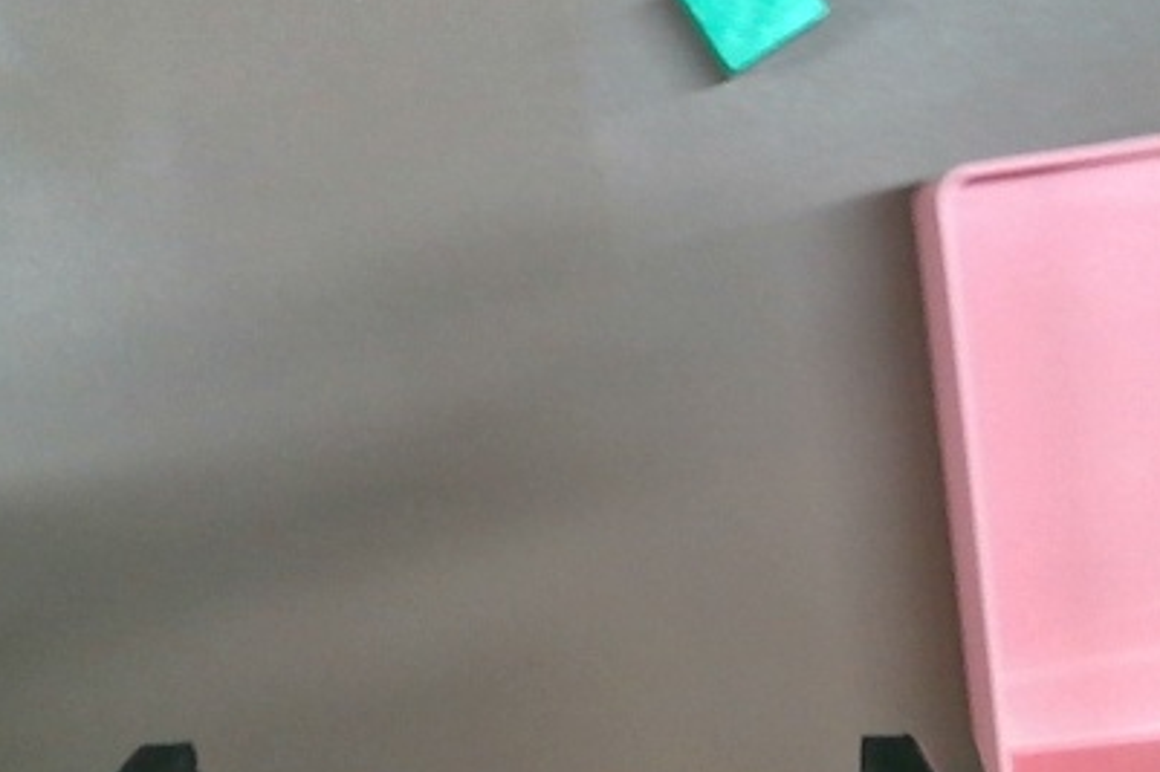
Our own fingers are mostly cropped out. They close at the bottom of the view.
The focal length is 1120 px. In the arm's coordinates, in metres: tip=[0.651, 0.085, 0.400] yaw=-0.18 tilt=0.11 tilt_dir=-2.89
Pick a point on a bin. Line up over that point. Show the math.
Bin: at (961, 487)
Where the gripper would land: (654, 335)
Offset right in the picture: about 0.139 m
Offset up in the picture: about -0.059 m
Picture right, in the arm's axes = (cos(yaw), sin(yaw)) = (cos(-0.18), sin(-0.18)) = (0.984, -0.179)
Picture up, in the arm's axes = (-sin(yaw), cos(yaw)) = (0.179, 0.984)
Move = offset right * picture right + offset up * picture up = 0.139 * (0.984, -0.179) + (-0.059) * (0.179, 0.984) = (0.126, -0.083) m
Target = tip + move = (0.651, 0.085) + (0.126, -0.083) = (0.777, 0.002) m
Length of the move = sqrt(0.126^2 + (-0.083)^2) = 0.151 m
Lined up before the move (within 0.02 m)? 0.151 >= 0.02, so no
